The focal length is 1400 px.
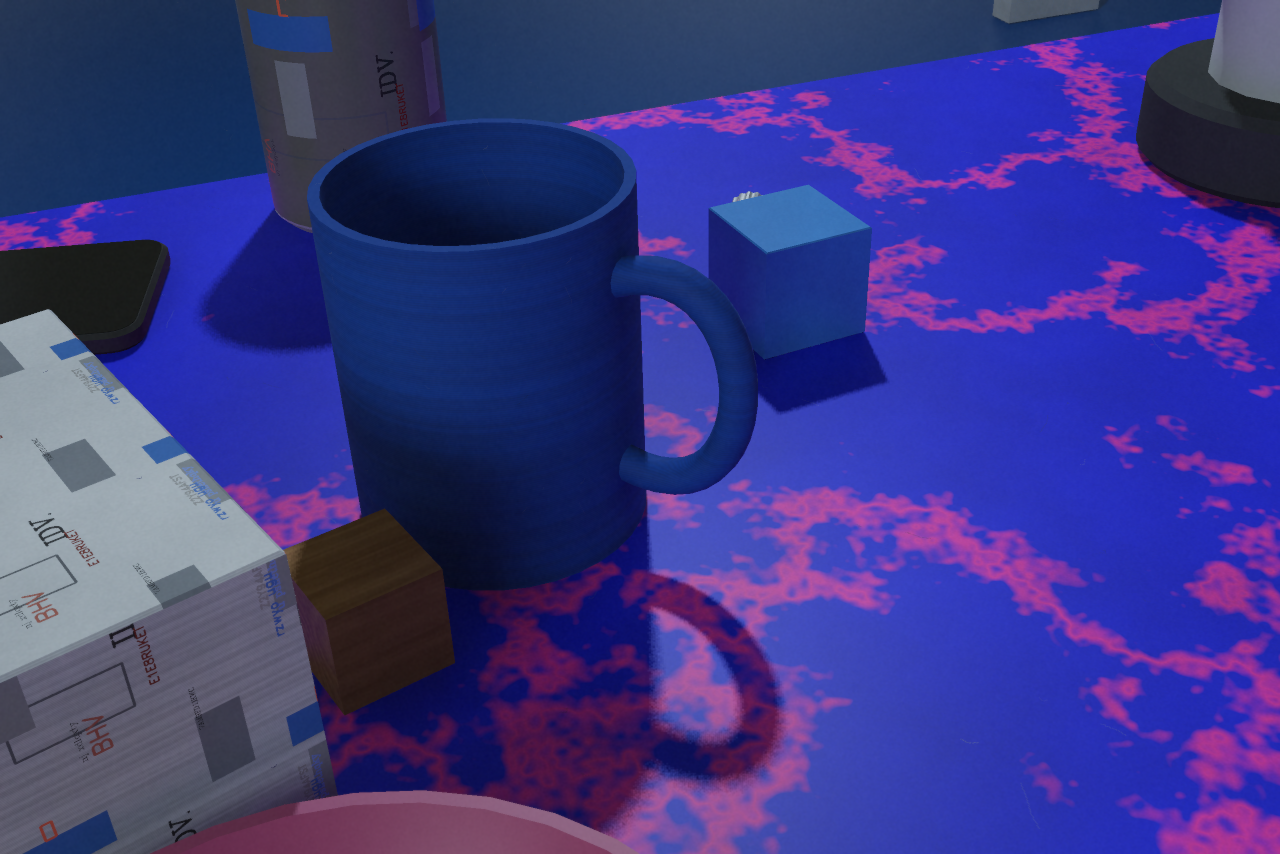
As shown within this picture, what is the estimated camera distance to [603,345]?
1.141 ft

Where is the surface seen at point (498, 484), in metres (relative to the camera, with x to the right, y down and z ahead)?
(-0.036, 0.015, 0.353)

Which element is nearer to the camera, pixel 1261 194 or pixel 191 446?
pixel 191 446

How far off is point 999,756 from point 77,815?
0.20 m

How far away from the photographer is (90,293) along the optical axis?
1.651 ft

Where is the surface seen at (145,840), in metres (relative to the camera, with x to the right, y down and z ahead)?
(-0.094, 0.078, 0.265)

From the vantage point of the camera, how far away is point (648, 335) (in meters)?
0.48

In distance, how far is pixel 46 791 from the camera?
0.808 ft

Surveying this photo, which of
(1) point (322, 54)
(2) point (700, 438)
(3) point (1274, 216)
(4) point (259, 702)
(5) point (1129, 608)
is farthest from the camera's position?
(3) point (1274, 216)

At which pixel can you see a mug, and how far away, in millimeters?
(508, 344), 331 millimeters

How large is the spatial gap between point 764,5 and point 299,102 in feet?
9.96

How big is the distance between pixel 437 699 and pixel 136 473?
0.10 meters

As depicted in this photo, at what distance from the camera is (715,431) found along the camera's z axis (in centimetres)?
35.3

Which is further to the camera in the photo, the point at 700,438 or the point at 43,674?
the point at 700,438

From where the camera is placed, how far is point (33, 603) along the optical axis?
0.25 m

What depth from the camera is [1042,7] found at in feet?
10.58

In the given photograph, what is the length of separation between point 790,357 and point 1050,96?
0.904 ft

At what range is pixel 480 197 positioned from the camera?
39.5 centimetres
